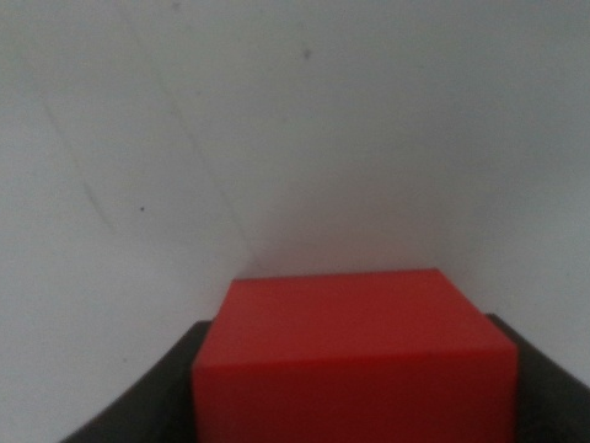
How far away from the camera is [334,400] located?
0.10 m

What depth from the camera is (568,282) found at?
5.38 inches

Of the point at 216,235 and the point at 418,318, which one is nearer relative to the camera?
the point at 418,318

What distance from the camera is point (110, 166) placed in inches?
5.04

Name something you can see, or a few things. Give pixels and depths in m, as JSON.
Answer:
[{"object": "red cube", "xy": [353, 351], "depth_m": 0.096}]

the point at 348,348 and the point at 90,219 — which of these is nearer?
the point at 348,348

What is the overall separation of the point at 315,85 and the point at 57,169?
60mm

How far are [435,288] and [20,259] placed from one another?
0.09 m

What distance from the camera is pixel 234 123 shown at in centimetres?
12.8

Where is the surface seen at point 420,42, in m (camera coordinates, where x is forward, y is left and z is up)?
(0.126, -0.029, 0.041)

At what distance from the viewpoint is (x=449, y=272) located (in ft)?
0.44

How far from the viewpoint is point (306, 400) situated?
0.311 ft

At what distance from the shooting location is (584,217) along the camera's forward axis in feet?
0.44

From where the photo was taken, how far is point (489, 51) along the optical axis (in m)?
0.13

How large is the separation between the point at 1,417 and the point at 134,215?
2.27 inches

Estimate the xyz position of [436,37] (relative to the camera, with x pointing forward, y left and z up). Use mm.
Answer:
(126, -33, 42)

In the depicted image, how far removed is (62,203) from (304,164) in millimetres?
55
